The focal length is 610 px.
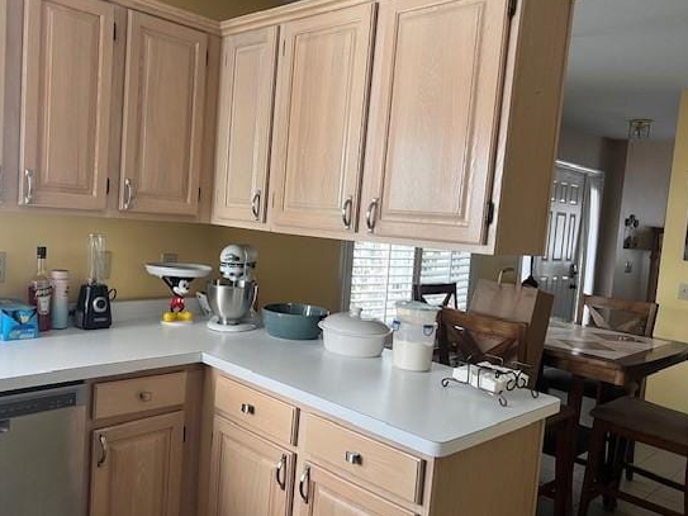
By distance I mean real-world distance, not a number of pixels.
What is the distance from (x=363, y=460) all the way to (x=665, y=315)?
11.6 ft

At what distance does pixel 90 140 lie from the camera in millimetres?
2183

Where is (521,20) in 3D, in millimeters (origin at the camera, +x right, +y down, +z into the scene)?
(502, -671, 1758)

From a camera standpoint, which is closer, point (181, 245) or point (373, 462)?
point (373, 462)

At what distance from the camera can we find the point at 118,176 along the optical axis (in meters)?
2.28

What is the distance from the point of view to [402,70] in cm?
202

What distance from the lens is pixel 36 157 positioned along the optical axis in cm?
204

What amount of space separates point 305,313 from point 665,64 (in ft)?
9.21

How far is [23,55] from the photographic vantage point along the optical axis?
1.98 metres

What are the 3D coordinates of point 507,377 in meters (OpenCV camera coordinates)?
(0.48, 0.35, 1.82)

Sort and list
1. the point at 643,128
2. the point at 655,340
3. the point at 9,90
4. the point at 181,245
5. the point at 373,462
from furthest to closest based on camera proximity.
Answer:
the point at 643,128
the point at 655,340
the point at 181,245
the point at 9,90
the point at 373,462

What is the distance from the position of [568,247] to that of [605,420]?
3864 mm

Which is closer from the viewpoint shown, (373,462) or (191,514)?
(373,462)

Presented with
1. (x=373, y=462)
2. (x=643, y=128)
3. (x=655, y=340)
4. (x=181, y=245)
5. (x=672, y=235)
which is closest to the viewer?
(x=373, y=462)

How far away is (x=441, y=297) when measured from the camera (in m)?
5.29

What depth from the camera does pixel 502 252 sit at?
1.84 meters

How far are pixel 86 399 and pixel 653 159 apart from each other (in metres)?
6.34

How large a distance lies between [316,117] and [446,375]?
1049mm

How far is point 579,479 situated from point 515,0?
2.77m

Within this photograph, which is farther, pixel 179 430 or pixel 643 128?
pixel 643 128

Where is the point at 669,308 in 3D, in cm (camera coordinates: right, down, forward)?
(229, 36, 436)

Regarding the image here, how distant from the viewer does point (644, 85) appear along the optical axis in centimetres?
436

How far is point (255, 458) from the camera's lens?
193cm
